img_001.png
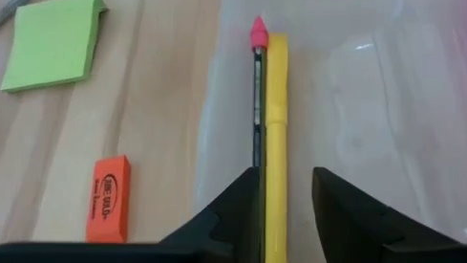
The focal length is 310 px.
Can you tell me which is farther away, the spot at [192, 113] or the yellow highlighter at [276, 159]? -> the spot at [192, 113]
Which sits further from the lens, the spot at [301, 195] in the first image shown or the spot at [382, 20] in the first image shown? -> the spot at [382, 20] in the first image shown
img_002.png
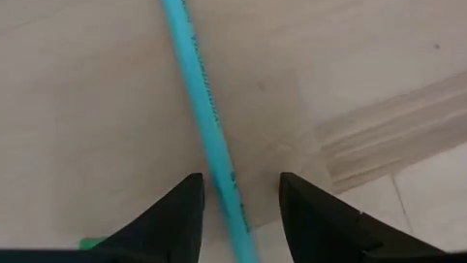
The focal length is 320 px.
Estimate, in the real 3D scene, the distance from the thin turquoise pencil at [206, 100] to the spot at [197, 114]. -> 0.6 centimetres
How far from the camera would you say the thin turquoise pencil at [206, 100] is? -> 10.4 centimetres
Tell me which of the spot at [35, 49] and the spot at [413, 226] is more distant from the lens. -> the spot at [413, 226]
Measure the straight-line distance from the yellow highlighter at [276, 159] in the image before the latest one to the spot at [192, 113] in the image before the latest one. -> 6.6 centimetres
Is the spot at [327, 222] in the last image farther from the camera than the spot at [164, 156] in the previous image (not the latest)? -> no
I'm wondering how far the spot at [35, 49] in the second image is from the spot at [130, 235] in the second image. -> 7.6 centimetres
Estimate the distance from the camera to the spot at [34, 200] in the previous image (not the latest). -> 20.1 centimetres
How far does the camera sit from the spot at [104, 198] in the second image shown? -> 10.6 centimetres
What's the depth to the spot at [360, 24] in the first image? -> 18.0 centimetres
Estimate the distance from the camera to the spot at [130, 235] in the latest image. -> 6.2 centimetres
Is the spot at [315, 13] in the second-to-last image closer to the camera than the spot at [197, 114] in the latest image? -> no
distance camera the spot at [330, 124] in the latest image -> 11.4 centimetres
